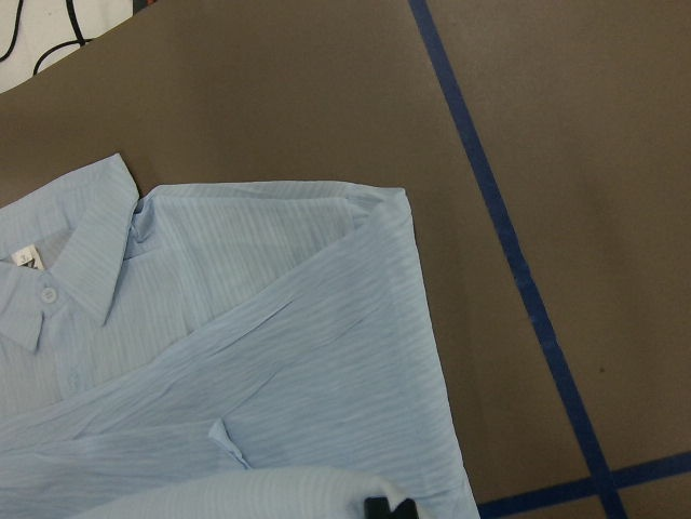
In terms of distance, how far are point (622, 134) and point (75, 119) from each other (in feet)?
1.26

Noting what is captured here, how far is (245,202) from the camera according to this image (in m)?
0.34

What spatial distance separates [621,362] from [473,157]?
0.470 feet

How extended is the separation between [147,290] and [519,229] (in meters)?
0.26

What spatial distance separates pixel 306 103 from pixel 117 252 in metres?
0.17

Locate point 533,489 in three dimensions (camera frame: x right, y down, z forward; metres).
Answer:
(0.106, 0.131, 0.282)

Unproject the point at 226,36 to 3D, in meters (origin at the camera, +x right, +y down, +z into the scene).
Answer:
(-0.087, -0.159, 0.358)

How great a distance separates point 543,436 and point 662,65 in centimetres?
21.8

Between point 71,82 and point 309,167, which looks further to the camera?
point 71,82

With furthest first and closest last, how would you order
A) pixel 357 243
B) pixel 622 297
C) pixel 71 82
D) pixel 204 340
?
pixel 71 82 > pixel 204 340 > pixel 357 243 > pixel 622 297

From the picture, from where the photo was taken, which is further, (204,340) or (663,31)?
(204,340)

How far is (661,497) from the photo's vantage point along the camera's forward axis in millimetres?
264

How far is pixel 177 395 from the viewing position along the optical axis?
0.35 meters

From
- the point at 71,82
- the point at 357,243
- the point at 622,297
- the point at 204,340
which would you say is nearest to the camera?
the point at 622,297

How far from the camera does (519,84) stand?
0.982ft

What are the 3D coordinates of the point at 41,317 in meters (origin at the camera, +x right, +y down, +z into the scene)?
(-0.236, 0.046, 0.384)

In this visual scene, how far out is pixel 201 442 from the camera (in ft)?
1.12

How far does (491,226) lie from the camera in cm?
29.8

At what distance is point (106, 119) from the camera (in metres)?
0.38

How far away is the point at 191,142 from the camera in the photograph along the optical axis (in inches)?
14.20

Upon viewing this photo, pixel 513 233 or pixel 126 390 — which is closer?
pixel 513 233

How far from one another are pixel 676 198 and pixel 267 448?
0.28 meters

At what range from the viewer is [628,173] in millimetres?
279
